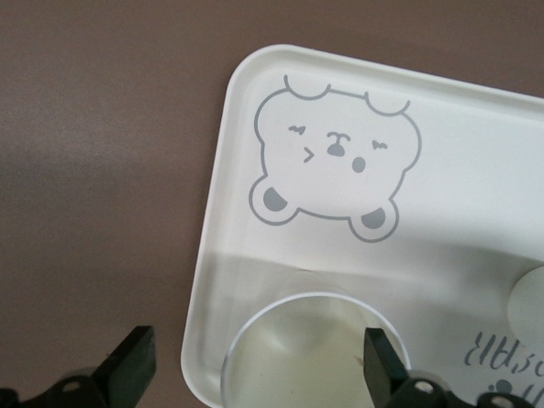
In this image, the depth of pixel <161, 179> is roughly 0.221 m.
Relative to the camera, the upright cup at <302, 361> sits at a depth of 0.213 m.
Pixel <350, 162> sits 0.219 m from the camera.
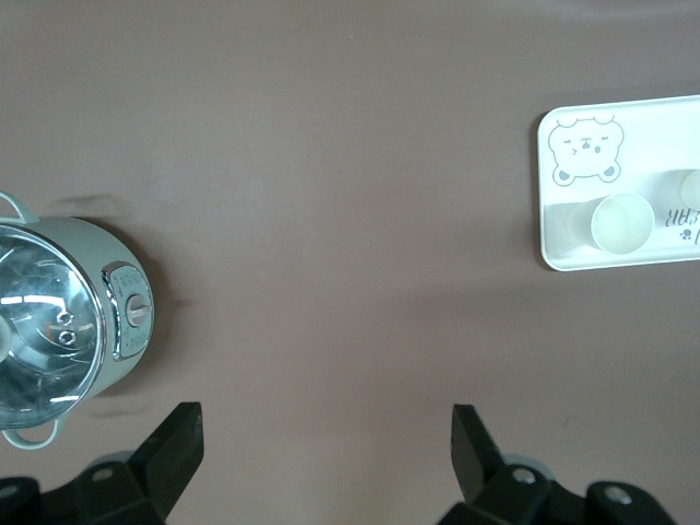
In this image, the depth of the grey-green pot at <56, 318> is roughly 0.538 m.
Relative to the camera, pixel <432, 333> sits at a depth of 0.613 m.
Pixel <585, 457> sits 0.635 m from the camera.
